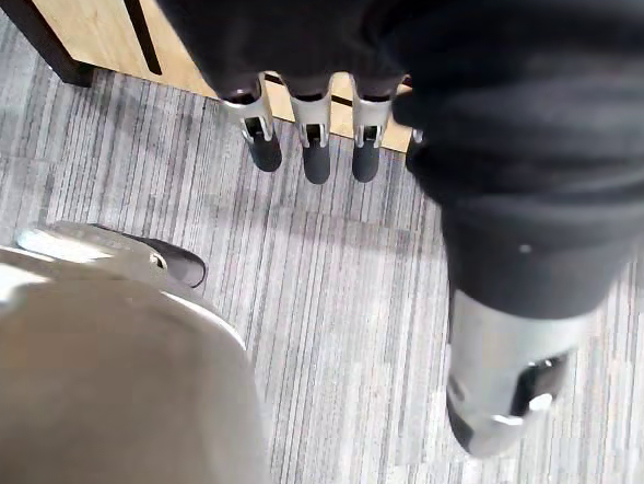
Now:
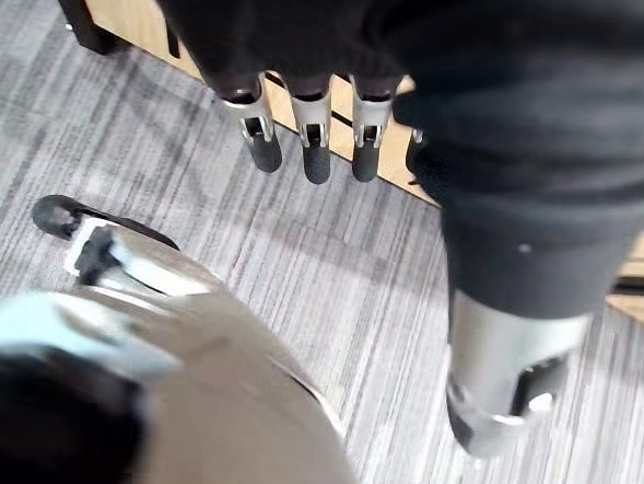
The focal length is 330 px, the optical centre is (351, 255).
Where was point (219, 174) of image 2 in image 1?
[225, 181]
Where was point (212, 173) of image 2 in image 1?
[218, 181]
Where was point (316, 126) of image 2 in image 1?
on the gripper
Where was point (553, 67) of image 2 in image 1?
on the gripper
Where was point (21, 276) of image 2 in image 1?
hidden
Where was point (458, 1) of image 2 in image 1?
on the gripper
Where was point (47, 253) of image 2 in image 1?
hidden
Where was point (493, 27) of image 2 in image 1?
on the gripper
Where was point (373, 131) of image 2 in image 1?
on the gripper
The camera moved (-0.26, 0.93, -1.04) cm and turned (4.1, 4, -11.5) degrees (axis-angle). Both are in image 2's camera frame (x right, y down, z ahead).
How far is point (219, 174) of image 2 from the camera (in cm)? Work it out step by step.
Same point in image 1: (225, 181)
Lens distortion: small
With the camera's turn undone = (225, 181) rotated by (-4.1, -4, 11.5) degrees = (216, 178)
Disparity in y = 178 - 174 = 4 px, too small to triangulate
Depth by eye ≈ 67.0 cm
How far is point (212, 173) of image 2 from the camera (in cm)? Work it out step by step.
Same point in image 1: (218, 181)
Lens distortion: small
With the camera's turn undone = (218, 181) rotated by (-4.1, -4, 11.5) degrees = (209, 176)
Disparity in x = 209 - 212 = -3 px, too small to triangulate
Depth by eye ≈ 66.5 cm
